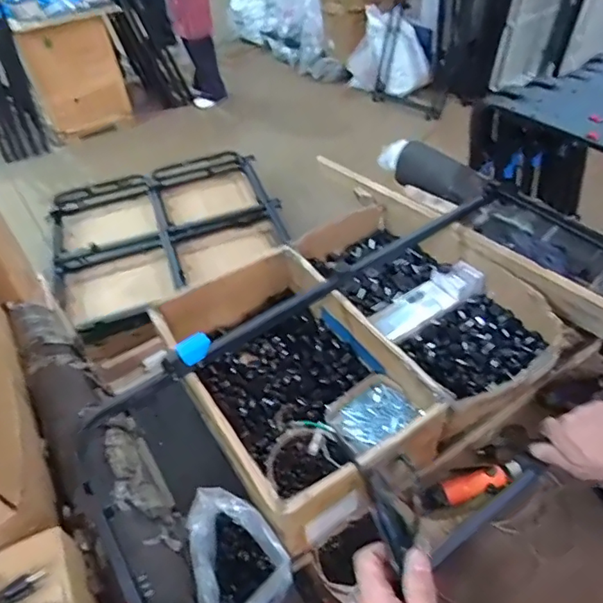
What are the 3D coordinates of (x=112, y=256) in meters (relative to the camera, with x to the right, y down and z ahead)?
(-0.878, -0.210, 2.339)

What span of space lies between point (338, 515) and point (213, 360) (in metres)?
0.44

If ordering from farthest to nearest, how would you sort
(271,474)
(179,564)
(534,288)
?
(534,288), (271,474), (179,564)

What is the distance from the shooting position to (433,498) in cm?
92.3

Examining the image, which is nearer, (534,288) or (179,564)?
(179,564)

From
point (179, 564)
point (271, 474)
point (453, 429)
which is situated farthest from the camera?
point (453, 429)

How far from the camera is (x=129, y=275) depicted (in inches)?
85.69

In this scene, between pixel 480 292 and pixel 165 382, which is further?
pixel 480 292

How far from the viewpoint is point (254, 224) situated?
245.6 centimetres

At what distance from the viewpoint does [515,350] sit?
3.474 feet

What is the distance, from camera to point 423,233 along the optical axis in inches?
48.79

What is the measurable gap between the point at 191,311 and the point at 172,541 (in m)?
0.46

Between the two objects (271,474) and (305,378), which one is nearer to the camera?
(271,474)

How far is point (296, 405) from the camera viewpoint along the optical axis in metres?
1.02

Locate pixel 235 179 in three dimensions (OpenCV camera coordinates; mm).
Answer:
(-363, -665, 2750)

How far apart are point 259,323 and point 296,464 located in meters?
0.40

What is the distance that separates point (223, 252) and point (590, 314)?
1666mm

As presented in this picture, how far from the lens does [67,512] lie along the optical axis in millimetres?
728

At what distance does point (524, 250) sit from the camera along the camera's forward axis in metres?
1.08

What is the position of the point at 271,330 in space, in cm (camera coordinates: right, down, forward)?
(-6.9, 6.6, 117.1)

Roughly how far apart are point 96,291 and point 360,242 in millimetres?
1247

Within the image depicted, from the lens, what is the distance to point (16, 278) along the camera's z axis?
110.8cm

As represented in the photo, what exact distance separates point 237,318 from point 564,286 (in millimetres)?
685
